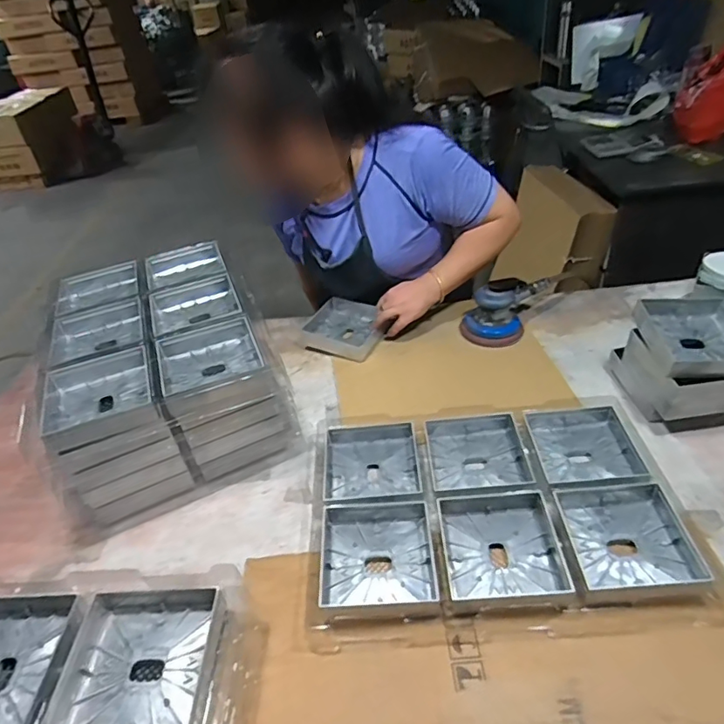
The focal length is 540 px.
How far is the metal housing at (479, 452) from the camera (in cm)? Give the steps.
Endpoints: (429, 460), (523, 450)
Physical size ≈ 13.6 cm
Size in the image = √((523 - 429)² + (460 - 450)²) = 95 px
Distance = focal length × physical size / size in the image = 540 × 13.6 / 95 = 77.3 cm
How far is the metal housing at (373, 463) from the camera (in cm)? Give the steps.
Endpoints: (325, 464), (419, 464)
Physical size ≈ 13.8 cm
Size in the image = 419 - 325 = 94 px
Distance = focal length × physical size / size in the image = 540 × 13.8 / 94 = 79.3 cm
